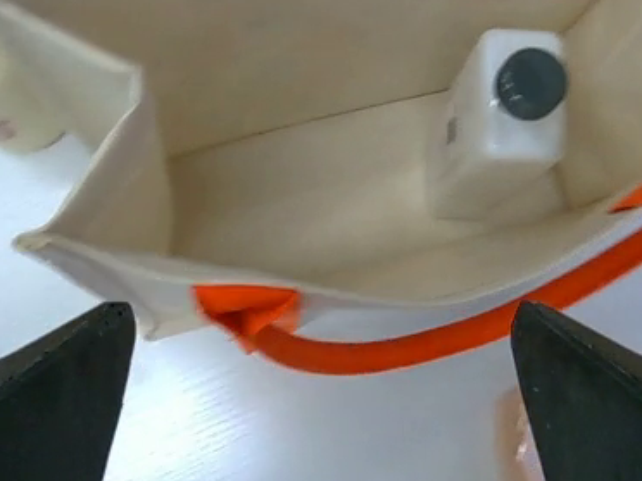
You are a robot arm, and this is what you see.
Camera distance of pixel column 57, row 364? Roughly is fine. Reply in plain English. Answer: 11 cm from the camera.
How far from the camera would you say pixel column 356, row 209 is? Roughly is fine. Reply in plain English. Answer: Estimated at 50 cm.
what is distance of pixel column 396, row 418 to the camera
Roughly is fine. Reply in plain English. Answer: Close to 48 cm.
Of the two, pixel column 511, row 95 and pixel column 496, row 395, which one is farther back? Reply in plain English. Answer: Pixel column 496, row 395 is further.
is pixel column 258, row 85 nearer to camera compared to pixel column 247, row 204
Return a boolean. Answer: True
